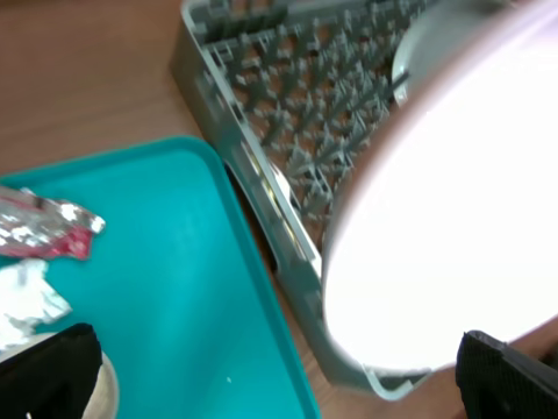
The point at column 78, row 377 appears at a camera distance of 86 millimeters.
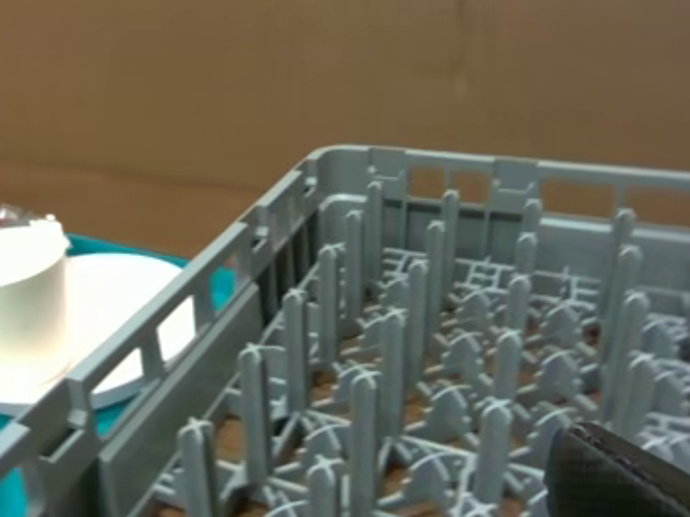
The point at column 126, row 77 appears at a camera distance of 703 millimeters.
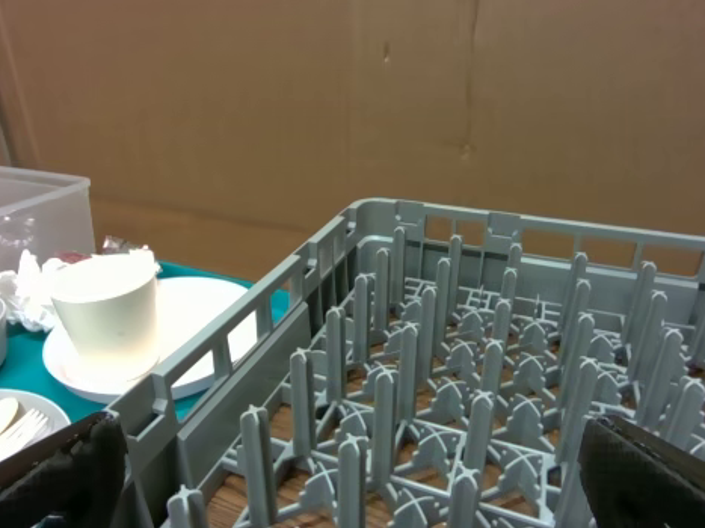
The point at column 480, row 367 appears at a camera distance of 405 millimeters.
